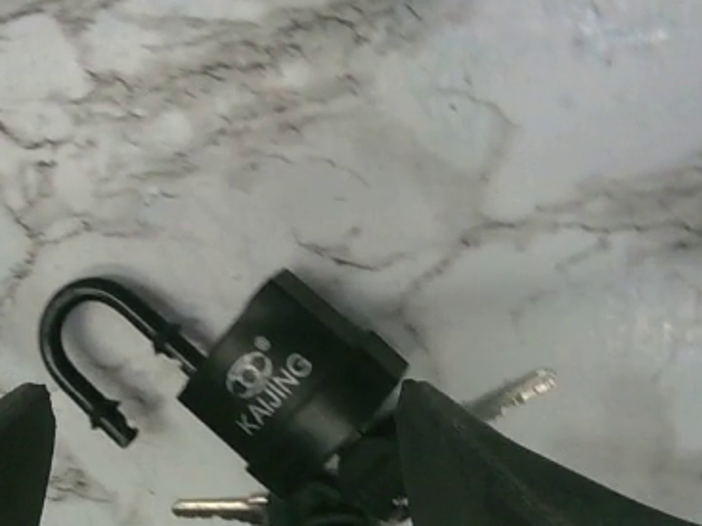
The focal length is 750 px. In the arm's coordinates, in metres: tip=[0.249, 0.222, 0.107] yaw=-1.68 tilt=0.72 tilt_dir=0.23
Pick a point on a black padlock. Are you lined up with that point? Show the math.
Black padlock: pixel (295, 381)
Where the gripper would land if lowered vertically: (301, 326)
Offset right in the picture ≈ -0.001 m
Offset up in the picture ≈ -0.015 m
Picture right, in the arm's axes = (cos(yaw), sin(yaw)) = (cos(-1.68), sin(-1.68)) = (-0.109, -0.994)
Picture up, in the arm's axes = (-sin(yaw), cos(yaw)) = (0.994, -0.109)
Move = offset right × picture right + offset up × picture up = -0.001 × (-0.109, -0.994) + (-0.015) × (0.994, -0.109) = (-0.015, 0.003) m
Target = tip + move = (0.249, 0.222) + (-0.015, 0.003) = (0.234, 0.225) m
Distance to move = √((-0.015)² + 0.003²) = 0.015 m
Lined up (within 0.02 m)? 0.015 < 0.02, so yes
